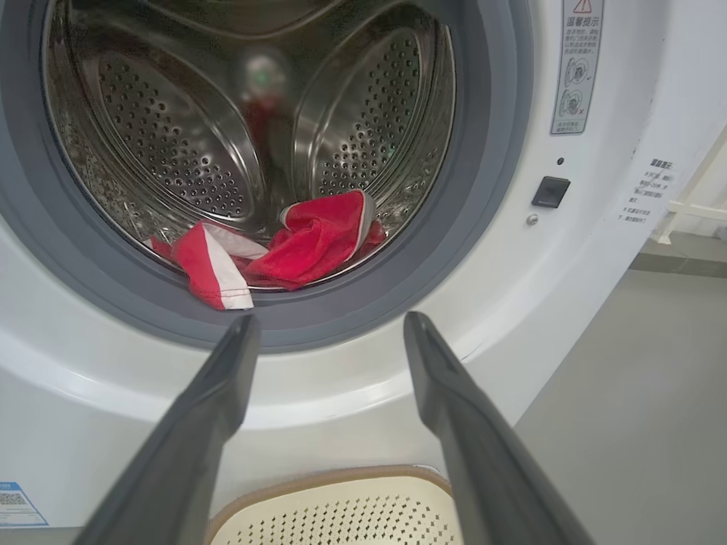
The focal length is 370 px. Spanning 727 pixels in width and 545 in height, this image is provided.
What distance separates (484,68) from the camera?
0.719ft

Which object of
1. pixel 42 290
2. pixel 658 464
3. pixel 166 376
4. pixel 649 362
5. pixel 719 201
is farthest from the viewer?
pixel 719 201

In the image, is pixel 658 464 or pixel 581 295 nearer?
pixel 581 295

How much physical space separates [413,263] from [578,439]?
1.952 ft

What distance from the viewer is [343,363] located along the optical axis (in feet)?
1.113

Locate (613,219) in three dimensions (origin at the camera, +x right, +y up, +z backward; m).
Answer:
(0.180, 0.038, -0.280)

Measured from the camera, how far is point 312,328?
0.993 feet

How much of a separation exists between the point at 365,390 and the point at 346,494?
0.155 meters

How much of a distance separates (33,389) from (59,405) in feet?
0.079

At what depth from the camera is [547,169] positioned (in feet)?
0.867

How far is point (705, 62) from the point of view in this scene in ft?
0.735

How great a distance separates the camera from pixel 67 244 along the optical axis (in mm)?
215

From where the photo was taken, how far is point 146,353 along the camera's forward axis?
280 millimetres

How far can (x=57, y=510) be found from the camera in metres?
0.355

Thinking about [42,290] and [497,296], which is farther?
[497,296]

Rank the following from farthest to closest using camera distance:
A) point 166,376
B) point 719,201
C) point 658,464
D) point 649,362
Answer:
point 719,201
point 649,362
point 658,464
point 166,376

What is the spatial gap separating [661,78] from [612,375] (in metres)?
0.798

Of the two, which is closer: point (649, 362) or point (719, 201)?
point (649, 362)

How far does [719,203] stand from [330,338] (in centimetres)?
158.1

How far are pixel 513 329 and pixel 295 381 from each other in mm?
197

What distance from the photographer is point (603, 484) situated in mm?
620

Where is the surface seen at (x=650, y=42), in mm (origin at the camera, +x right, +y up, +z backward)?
(165, 132, -215)

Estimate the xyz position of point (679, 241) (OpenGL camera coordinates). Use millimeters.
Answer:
(1056, 106, -1295)
